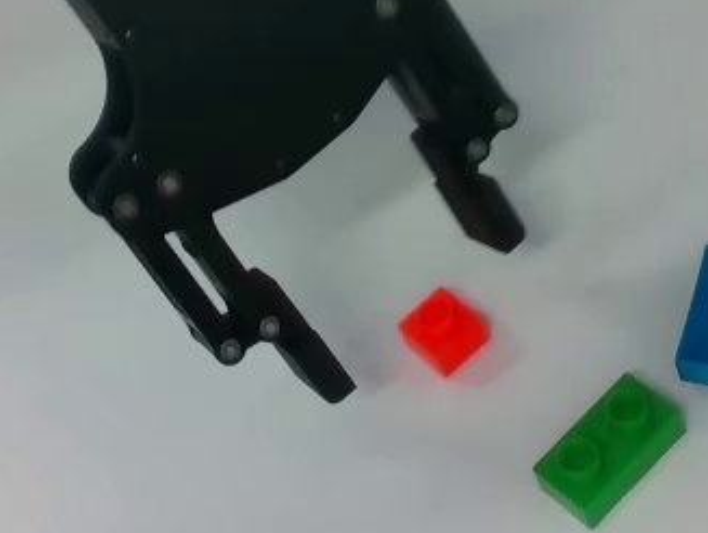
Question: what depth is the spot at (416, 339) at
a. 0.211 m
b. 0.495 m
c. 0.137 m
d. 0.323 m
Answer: d

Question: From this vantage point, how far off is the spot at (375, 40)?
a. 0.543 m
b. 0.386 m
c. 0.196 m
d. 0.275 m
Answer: d

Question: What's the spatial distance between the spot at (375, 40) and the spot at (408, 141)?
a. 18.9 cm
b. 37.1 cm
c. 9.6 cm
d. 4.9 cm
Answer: c

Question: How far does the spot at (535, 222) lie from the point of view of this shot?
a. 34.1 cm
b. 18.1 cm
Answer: a

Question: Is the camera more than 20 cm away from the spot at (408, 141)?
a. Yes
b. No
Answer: a

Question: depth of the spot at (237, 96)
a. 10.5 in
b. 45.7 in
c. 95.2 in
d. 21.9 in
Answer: a

